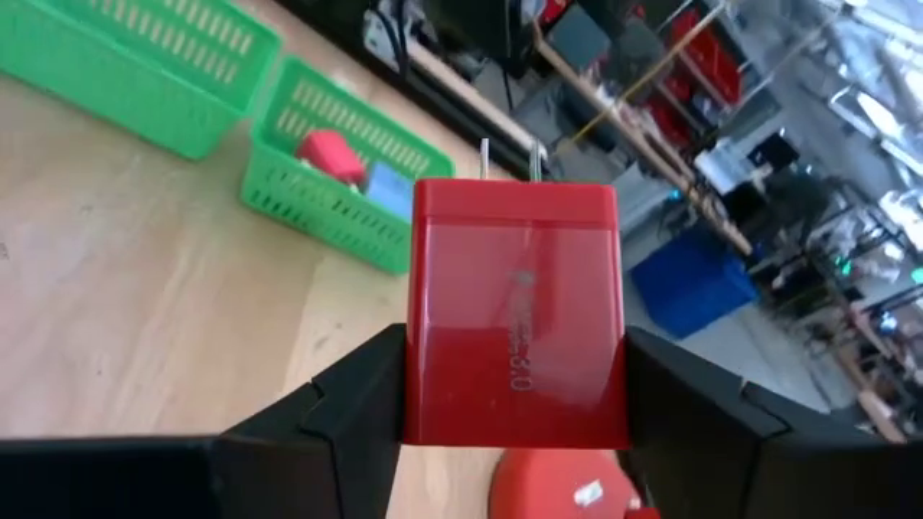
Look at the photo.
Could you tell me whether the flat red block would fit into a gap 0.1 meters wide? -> yes
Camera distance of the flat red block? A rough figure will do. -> I'd say 0.09 meters.
